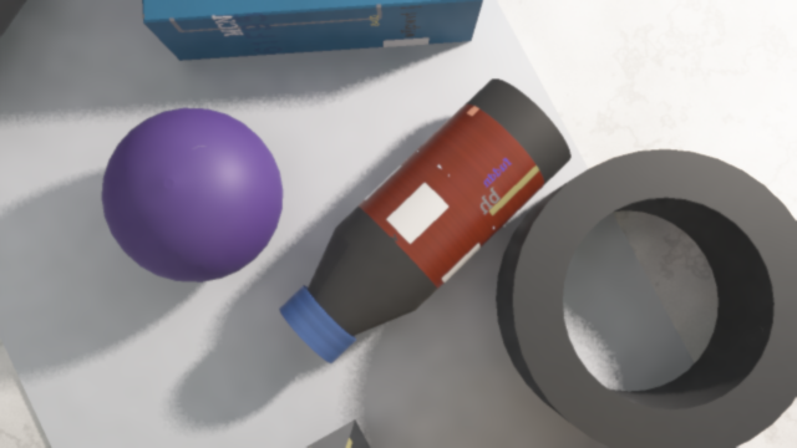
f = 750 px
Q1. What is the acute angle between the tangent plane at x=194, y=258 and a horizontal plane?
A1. 50 degrees.

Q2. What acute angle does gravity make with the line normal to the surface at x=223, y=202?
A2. 36 degrees.

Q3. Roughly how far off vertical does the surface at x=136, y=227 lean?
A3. 54 degrees.

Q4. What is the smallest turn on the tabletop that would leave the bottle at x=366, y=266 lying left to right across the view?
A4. 44 degrees.

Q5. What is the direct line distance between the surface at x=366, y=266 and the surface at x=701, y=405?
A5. 0.13 metres.

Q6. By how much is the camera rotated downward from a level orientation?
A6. 85 degrees.

